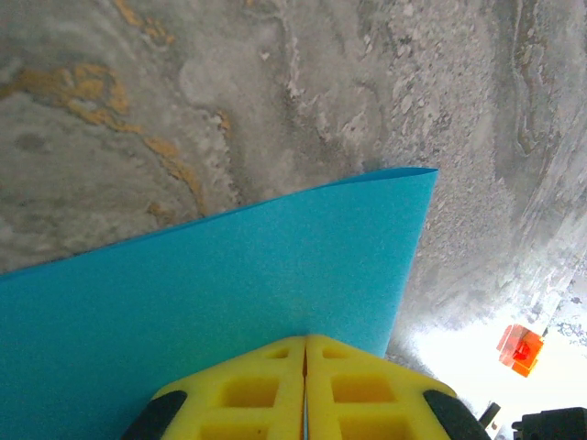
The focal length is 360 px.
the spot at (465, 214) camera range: 134mm
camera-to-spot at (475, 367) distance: 279mm
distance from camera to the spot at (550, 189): 210mm
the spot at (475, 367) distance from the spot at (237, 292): 277mm
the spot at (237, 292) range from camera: 69mm
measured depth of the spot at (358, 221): 84mm
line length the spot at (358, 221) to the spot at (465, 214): 70mm
